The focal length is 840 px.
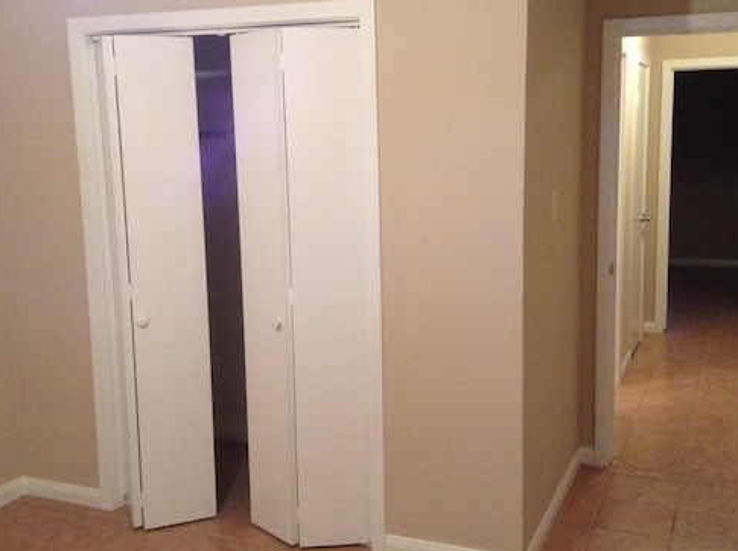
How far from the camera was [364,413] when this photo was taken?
9.99 feet

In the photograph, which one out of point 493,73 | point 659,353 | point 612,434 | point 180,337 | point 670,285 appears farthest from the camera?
point 670,285

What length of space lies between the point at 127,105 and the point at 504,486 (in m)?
1.91

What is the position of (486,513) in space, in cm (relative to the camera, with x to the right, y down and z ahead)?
(40, 82, 289)

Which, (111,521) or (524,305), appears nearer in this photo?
(524,305)

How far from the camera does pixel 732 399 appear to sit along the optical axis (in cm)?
474

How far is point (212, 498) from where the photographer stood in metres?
3.41

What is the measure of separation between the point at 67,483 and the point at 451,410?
5.74 feet

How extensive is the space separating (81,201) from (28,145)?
0.34m

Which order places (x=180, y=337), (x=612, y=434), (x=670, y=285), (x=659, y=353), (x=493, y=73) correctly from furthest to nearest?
1. (x=670, y=285)
2. (x=659, y=353)
3. (x=612, y=434)
4. (x=180, y=337)
5. (x=493, y=73)

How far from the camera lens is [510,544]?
287 cm

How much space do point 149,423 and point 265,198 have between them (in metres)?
1.02

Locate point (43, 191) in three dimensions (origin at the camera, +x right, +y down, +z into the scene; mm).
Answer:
(-1313, -341, 3396)

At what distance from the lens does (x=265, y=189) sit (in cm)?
301

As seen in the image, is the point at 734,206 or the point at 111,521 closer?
the point at 111,521

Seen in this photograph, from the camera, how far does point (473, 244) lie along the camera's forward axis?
275cm

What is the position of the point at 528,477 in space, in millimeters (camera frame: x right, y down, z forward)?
(550, 694, 2899)

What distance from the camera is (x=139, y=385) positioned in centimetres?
326

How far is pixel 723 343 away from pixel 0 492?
4.77 m

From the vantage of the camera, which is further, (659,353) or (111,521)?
(659,353)

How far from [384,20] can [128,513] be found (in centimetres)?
221

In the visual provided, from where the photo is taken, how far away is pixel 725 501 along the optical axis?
11.4 feet

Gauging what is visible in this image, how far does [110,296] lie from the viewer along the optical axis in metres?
3.36
